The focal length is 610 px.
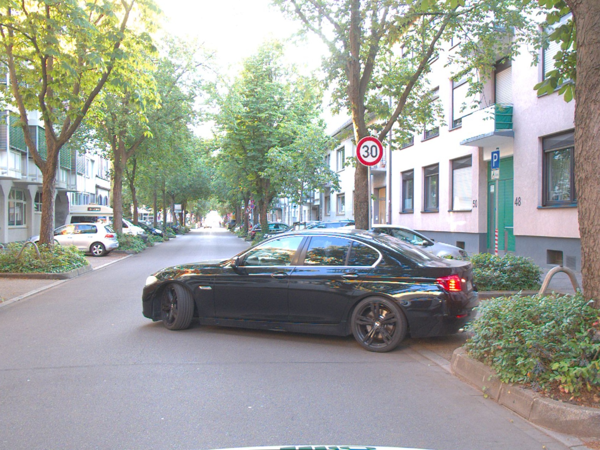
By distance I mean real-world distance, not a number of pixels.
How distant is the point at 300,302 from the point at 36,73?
1195cm

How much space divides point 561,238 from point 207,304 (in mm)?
11421

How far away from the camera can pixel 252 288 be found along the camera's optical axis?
813 cm

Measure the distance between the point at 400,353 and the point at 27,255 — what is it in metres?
13.8

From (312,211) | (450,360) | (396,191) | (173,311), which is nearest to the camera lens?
(450,360)

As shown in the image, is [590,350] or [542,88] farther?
[542,88]

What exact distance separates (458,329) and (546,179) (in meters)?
11.4

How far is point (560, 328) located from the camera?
5645 mm

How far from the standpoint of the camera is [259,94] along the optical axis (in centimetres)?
3551

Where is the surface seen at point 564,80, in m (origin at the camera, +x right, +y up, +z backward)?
(7.57, 3.94, -17.35)

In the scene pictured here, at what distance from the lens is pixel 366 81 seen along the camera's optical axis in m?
13.4

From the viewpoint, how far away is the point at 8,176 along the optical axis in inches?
1110

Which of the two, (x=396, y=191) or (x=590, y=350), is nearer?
(x=590, y=350)

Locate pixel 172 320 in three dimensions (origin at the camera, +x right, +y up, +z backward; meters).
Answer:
(-1.84, -1.31, -8.78)

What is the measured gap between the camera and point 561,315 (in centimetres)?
535

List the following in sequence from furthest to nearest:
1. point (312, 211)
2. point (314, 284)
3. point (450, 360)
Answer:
1. point (312, 211)
2. point (314, 284)
3. point (450, 360)

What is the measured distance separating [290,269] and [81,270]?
12.3 m

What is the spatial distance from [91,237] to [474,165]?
56.5ft

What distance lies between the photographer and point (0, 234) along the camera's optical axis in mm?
31012

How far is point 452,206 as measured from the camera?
23849 millimetres

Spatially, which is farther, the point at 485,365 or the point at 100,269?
the point at 100,269

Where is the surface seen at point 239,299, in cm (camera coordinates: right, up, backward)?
(-81, -95, -814)

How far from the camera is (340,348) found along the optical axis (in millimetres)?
7463
